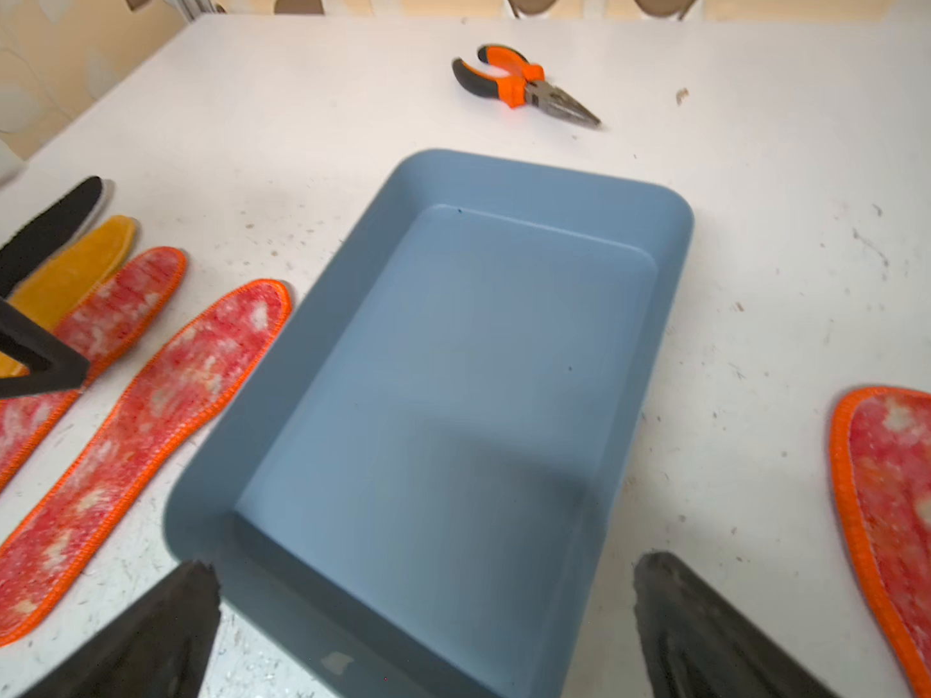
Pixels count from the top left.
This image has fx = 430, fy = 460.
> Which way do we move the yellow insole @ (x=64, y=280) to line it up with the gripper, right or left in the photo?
Right
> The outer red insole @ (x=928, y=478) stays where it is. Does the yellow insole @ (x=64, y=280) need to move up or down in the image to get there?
Down
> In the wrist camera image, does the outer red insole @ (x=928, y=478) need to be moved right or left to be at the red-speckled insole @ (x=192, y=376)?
Left
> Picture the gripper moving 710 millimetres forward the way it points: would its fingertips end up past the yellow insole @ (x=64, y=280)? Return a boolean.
True
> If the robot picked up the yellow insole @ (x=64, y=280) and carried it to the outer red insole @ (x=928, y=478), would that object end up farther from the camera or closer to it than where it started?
Closer
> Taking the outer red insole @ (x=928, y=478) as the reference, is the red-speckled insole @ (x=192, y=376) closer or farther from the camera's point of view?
Farther
